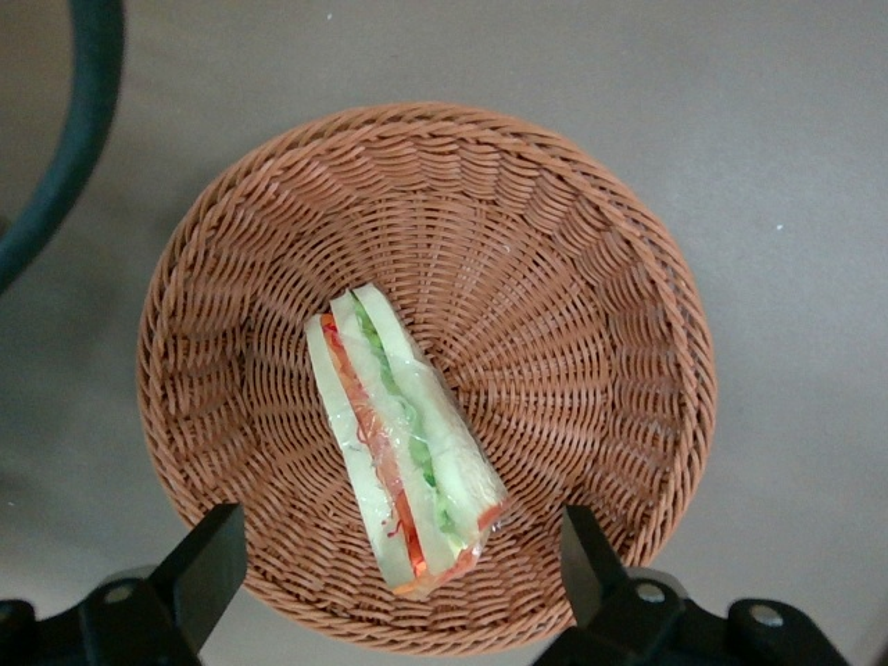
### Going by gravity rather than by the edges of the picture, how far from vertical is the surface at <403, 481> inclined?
45 deg

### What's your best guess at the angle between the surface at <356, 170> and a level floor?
61 deg

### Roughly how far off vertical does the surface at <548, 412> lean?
83 deg

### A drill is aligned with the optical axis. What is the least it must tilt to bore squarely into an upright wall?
77 deg

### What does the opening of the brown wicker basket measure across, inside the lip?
27.2 cm

